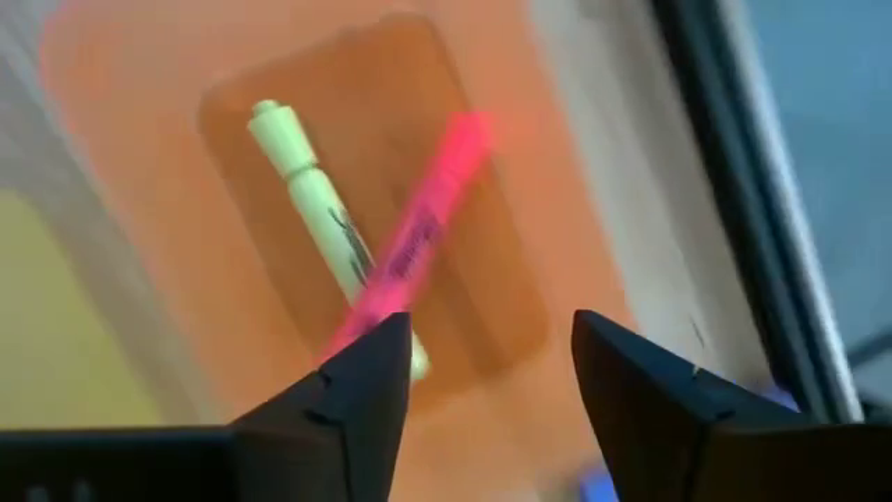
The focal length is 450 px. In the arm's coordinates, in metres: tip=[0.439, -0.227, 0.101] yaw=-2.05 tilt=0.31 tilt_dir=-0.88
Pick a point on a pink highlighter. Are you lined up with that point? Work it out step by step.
Pink highlighter: at (400, 271)
Going straight down, the gripper lands at: (449, 278)
Gap right in the image ≈ -0.022 m
Gap up in the image ≈ 0.006 m
Image right, in the arm's axes = (cos(yaw), sin(yaw)) = (cos(-2.05), sin(-2.05)) = (-0.461, -0.887)
Image up, in the arm's axes = (-sin(yaw), cos(yaw)) = (0.887, -0.461)
Move = gap right * image right + gap up * image up = -0.022 * (-0.461, -0.887) + 0.006 * (0.887, -0.461) = (0.015, 0.017) m
Goal = tip + move = (0.439, -0.227) + (0.015, 0.017) = (0.454, -0.210) m
Length of the move = sqrt(0.015^2 + 0.017^2) = 0.023 m
Lined up (within 0.02 m)? 0.023 >= 0.02, so no
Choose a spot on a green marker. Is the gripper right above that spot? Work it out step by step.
Green marker: at (273, 126)
Going straight down, the gripper lands at: (449, 278)
Gap right in the image ≈ -0.068 m
Gap up in the image ≈ 0.060 m
Image right, in the arm's axes = (cos(yaw), sin(yaw)) = (cos(-2.05), sin(-2.05)) = (-0.461, -0.887)
Image up, in the arm's axes = (-sin(yaw), cos(yaw)) = (0.887, -0.461)
Move = gap right * image right + gap up * image up = -0.068 * (-0.461, -0.887) + 0.060 * (0.887, -0.461) = (0.085, 0.033) m
Goal = tip + move = (0.439, -0.227) + (0.085, 0.033) = (0.524, -0.194) m
Length of the move = sqrt(0.085^2 + 0.033^2) = 0.091 m
Lined up (within 0.02 m)? 0.091 >= 0.02, so no
